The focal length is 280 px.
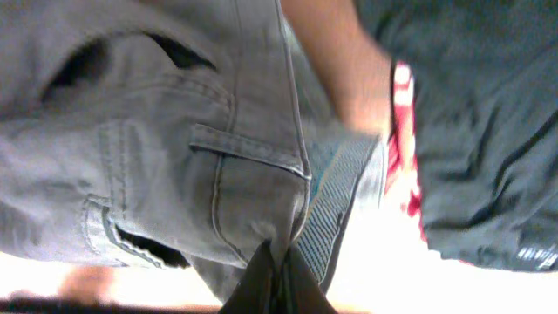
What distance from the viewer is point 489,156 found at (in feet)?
0.85

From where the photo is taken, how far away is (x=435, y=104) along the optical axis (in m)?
0.27

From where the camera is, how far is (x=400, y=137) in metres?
0.29

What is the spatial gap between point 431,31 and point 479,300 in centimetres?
33.7

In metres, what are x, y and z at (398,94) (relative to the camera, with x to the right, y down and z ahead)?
(0.121, -0.061, 0.282)

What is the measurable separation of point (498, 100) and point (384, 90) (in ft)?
0.32

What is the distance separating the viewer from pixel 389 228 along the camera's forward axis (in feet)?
1.12

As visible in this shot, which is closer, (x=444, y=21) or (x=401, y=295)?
(x=444, y=21)

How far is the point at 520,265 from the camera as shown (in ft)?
0.92

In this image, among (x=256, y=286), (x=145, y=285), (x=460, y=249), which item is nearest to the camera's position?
(x=256, y=286)

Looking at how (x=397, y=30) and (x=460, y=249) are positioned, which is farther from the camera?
(x=460, y=249)

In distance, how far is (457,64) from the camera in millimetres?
245

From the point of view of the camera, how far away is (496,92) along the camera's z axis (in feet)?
0.79

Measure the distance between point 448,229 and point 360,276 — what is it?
13.8 centimetres

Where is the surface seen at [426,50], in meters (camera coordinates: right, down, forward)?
(0.133, -0.094, 0.249)

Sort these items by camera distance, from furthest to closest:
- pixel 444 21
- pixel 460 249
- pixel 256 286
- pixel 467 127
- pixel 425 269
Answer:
pixel 425 269 → pixel 460 249 → pixel 467 127 → pixel 444 21 → pixel 256 286

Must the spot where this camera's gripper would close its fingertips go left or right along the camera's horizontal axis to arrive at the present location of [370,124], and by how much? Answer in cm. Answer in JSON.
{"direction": "right", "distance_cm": 10.1}

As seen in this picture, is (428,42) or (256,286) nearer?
(256,286)

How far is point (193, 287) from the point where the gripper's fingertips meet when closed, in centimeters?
40.9

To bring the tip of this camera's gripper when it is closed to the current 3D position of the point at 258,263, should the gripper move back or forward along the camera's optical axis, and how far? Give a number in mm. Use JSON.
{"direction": "back", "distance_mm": 18}

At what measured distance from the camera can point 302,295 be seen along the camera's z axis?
0.199 feet

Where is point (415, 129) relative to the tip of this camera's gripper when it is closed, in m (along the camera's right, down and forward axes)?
(0.140, -0.062, 0.189)

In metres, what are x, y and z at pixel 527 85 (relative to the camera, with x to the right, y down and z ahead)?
(0.206, -0.058, 0.230)

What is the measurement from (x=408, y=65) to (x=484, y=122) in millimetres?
85

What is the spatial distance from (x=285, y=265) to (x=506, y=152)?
27.4 cm

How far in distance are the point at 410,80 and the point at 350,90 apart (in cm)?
5.6

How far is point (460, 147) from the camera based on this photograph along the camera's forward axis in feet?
0.88
